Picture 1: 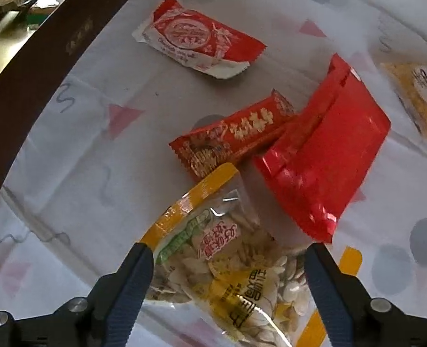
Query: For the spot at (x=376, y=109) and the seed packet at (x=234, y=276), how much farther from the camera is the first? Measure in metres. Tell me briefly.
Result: 0.051 m behind.
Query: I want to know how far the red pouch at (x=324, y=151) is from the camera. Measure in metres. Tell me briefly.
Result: Somewhere near 0.139 m.
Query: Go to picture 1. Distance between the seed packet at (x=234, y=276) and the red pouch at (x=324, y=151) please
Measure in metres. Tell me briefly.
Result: The distance is about 0.078 m.
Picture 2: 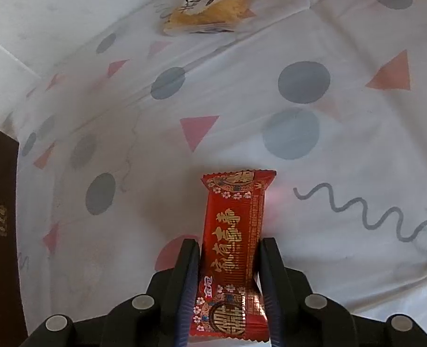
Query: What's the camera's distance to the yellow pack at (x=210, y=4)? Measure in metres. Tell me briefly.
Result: Somewhere near 0.186 m.
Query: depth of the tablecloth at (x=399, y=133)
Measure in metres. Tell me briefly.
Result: Maybe 0.114 m.
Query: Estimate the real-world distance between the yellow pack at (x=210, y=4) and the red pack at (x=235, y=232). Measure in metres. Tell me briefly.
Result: ~0.166 m
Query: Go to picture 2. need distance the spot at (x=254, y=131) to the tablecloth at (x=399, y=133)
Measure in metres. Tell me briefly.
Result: About 0.076 m.
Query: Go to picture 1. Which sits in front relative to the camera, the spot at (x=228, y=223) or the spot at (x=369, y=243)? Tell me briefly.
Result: the spot at (x=228, y=223)
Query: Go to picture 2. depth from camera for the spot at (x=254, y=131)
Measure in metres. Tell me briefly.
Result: Roughly 0.153 m.
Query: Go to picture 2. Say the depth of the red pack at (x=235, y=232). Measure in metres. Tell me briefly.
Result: It's 0.108 m away.
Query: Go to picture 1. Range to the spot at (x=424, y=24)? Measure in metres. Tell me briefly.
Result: Looks like 0.222 m.
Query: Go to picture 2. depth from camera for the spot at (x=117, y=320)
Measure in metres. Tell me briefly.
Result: Its depth is about 0.068 m.
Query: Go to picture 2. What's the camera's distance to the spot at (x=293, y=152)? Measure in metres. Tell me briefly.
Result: 0.138 m.
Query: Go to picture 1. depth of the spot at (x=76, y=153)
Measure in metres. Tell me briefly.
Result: Approximately 0.161 m.
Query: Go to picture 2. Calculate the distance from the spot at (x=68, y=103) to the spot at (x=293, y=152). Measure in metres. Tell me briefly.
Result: approx 0.241 m
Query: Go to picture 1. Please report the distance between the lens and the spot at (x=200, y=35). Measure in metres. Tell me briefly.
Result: About 0.178 m.
